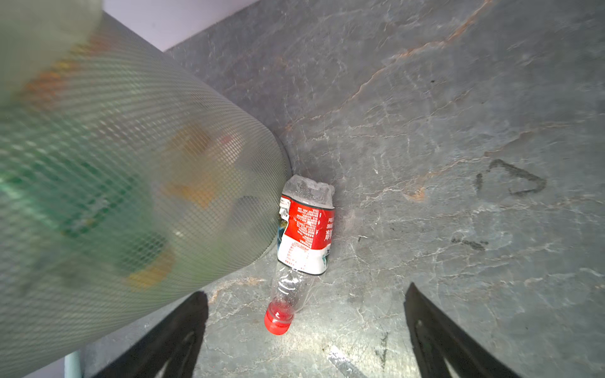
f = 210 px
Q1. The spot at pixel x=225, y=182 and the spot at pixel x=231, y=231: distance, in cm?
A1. around 4.7 cm

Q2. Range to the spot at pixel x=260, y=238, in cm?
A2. around 24.4 cm

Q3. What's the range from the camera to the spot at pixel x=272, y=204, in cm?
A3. around 24.0 cm

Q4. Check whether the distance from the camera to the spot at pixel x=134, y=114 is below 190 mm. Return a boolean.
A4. true

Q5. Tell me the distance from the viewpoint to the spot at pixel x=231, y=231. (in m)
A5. around 0.195 m

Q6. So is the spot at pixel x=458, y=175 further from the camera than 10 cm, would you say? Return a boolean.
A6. true

